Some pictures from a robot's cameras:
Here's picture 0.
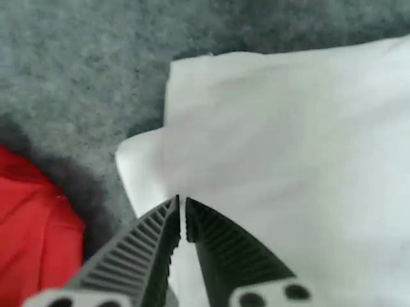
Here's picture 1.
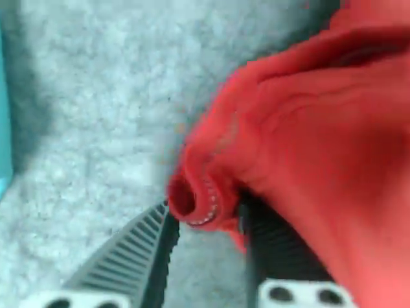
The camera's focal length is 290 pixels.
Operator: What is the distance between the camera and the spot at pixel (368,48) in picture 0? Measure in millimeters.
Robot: 129mm
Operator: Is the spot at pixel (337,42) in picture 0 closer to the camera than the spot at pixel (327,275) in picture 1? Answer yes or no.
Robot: No
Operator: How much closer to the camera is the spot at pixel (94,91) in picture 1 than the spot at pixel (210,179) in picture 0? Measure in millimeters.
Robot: 31mm
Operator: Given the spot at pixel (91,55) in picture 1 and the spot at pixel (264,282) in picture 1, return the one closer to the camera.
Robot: The spot at pixel (264,282) in picture 1
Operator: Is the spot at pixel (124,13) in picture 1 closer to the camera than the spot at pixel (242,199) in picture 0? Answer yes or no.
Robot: Yes
